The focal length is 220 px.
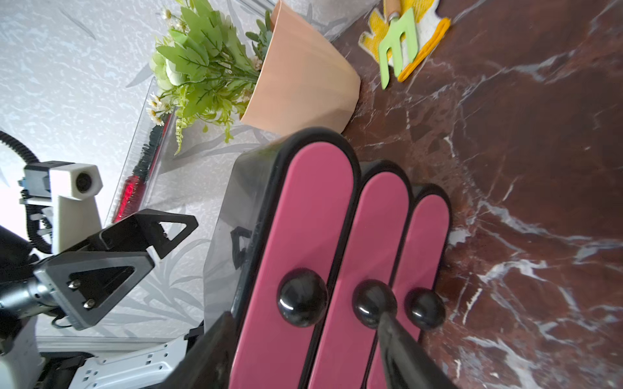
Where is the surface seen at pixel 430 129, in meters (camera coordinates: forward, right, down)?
(0.261, 0.150, -0.075)

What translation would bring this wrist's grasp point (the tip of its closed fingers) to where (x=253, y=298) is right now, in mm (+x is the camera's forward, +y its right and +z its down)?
(32, -30, 5)

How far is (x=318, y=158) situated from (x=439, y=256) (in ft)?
0.499

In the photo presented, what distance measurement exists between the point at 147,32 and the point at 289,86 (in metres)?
0.489

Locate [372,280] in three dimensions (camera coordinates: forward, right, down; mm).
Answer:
(158, 50, 57)

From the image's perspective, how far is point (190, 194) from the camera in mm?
666

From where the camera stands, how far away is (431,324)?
0.553 ft

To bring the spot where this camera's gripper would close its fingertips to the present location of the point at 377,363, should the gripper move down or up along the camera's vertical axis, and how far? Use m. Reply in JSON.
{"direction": "down", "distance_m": 0.077}

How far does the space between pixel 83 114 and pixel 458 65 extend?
77.9 centimetres

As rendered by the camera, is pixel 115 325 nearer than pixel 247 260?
No

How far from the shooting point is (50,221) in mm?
231

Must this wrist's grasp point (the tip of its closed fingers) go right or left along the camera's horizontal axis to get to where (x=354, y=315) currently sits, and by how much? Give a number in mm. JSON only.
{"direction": "right", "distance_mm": 37}

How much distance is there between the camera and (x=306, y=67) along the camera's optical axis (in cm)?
34.1

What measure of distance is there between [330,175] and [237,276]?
3.30 inches

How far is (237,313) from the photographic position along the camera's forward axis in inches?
4.98

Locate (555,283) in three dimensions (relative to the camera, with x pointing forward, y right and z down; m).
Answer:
(0.146, 0.168, 0.054)

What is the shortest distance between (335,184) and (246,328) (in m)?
0.097

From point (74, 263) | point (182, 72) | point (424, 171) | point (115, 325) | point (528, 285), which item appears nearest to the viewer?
point (528, 285)

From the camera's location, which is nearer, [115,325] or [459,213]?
[459,213]

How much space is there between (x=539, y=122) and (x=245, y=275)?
0.814 ft

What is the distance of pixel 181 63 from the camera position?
1.027ft

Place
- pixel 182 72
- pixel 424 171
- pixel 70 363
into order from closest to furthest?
1. pixel 424 171
2. pixel 182 72
3. pixel 70 363

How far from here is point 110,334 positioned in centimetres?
65.6

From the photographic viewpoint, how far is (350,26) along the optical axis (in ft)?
1.738

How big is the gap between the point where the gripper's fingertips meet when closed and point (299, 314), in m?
0.027

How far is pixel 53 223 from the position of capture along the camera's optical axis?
23.3 cm

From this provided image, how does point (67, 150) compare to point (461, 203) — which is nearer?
point (461, 203)
